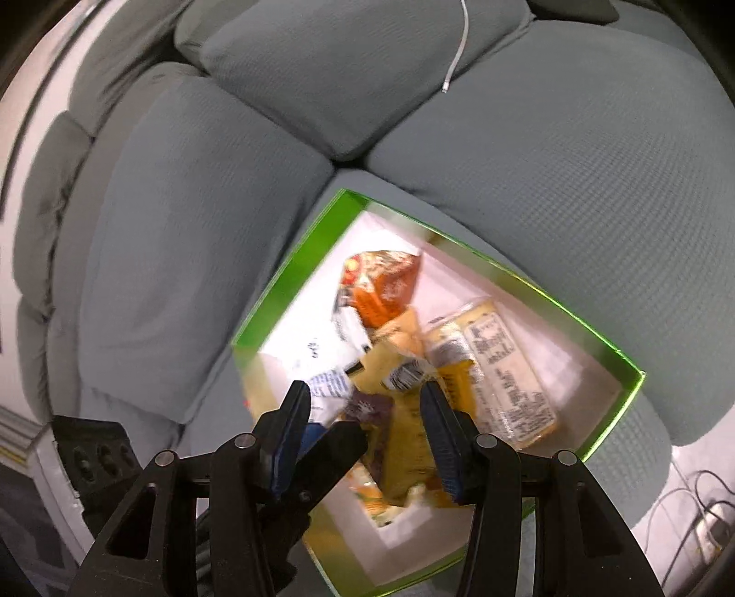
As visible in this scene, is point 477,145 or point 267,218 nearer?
point 477,145

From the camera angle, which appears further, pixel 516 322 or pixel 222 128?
pixel 222 128

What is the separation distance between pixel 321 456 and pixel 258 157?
16.30 inches

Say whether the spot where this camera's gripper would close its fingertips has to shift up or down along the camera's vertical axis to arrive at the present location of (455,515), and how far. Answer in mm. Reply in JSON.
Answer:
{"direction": "down", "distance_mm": 98}

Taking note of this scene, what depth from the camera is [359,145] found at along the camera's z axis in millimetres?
389

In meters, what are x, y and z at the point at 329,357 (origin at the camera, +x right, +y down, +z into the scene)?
(-0.022, 0.030, 0.182)

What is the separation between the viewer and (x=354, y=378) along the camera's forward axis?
164 millimetres

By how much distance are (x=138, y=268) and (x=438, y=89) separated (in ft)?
1.856

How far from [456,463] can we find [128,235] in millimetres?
496

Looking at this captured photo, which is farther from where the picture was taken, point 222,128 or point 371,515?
point 222,128

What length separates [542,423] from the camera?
0.129 meters

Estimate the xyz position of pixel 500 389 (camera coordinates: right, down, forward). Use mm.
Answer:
(81, 46, 150)

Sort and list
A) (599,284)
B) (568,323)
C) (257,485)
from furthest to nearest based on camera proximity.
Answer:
(599,284)
(568,323)
(257,485)

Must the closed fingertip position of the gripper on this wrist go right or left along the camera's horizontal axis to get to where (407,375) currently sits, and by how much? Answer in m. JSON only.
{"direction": "right", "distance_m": 0.022}

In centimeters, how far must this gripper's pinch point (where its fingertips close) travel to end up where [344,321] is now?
8.0

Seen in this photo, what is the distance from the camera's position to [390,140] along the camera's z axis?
381 millimetres

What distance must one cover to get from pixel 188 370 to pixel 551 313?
22.34 inches

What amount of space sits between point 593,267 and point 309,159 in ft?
1.358

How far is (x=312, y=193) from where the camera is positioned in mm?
430

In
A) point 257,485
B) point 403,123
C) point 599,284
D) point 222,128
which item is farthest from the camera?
point 403,123

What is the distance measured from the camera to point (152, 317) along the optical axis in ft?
1.266

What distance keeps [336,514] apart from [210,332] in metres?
0.387

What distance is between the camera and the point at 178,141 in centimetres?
29.1

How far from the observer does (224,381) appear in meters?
0.468

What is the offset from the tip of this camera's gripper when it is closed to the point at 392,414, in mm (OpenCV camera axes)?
(14, 18, 14)

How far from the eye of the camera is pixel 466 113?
0.295 metres

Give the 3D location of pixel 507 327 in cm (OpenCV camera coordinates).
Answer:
(9.4, 1.0, 16.9)
